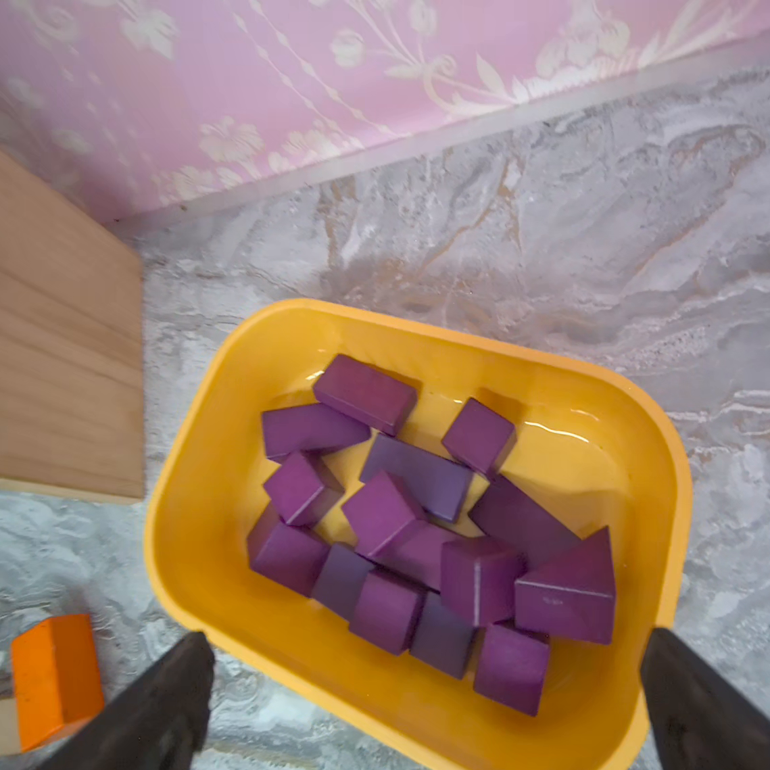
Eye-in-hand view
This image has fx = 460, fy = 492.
To line the gripper up with the purple brick @ column 358, row 390, it needs to move 3.9 centimeters to the left.
To line the gripper up with the yellow storage bin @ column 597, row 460, it needs to move 9.6 centimeters to the right.
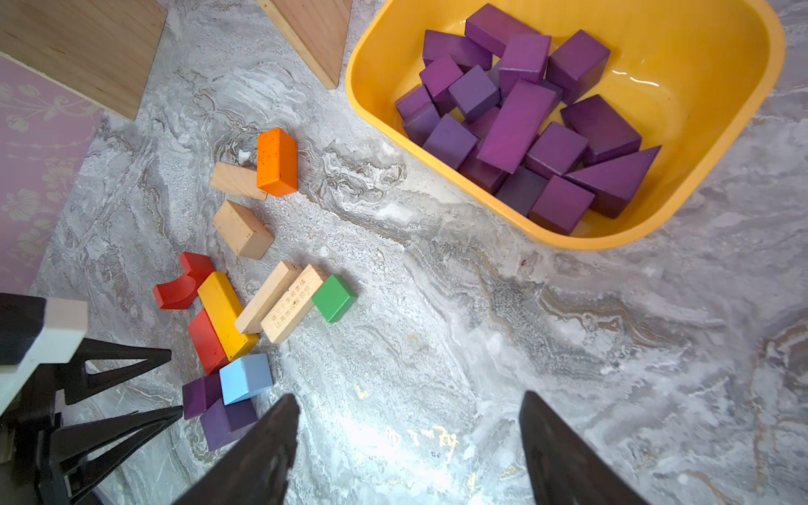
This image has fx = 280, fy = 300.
To line the gripper up with the yellow bar @ column 217, row 295, it needs to move 20.1 centimeters to the left.
To line the gripper up with the orange block @ column 276, row 144, it needs to move 13.7 centimeters to the left.
